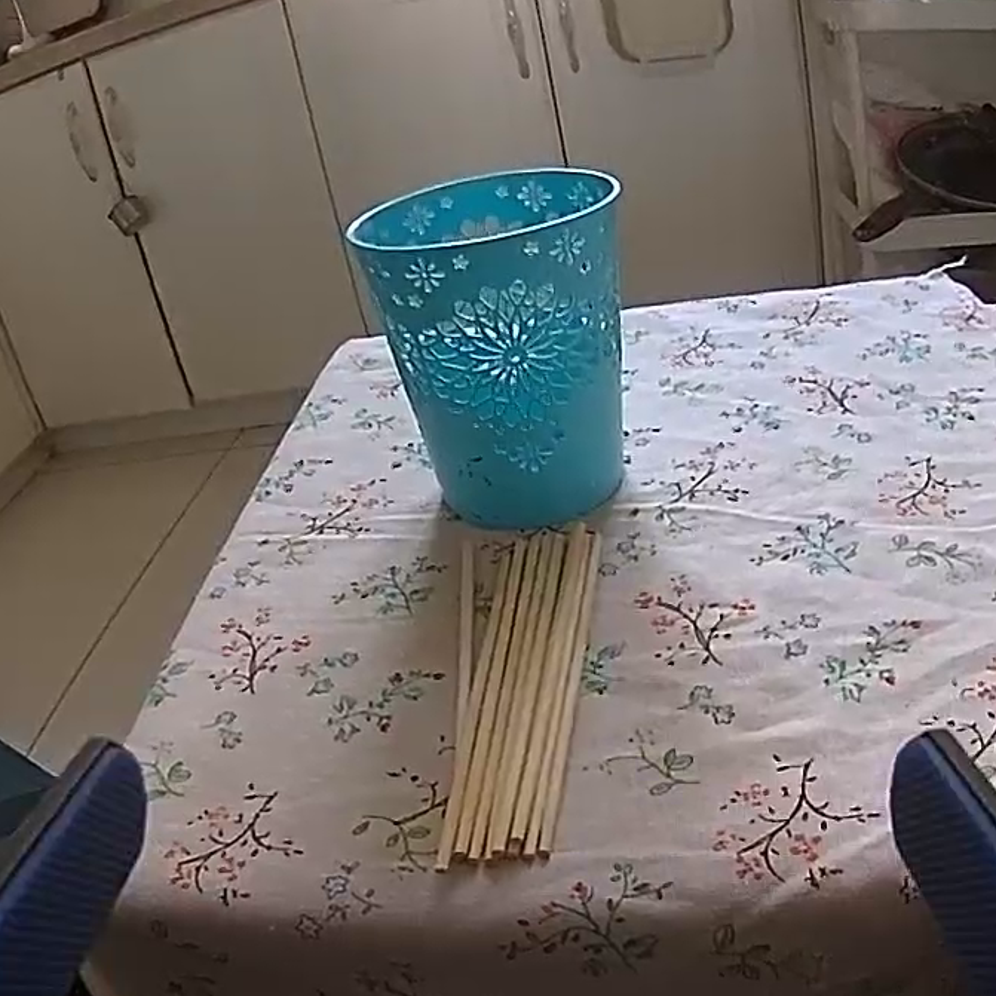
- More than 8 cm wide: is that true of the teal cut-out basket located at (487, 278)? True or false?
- true
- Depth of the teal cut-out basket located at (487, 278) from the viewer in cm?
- 40.5 cm
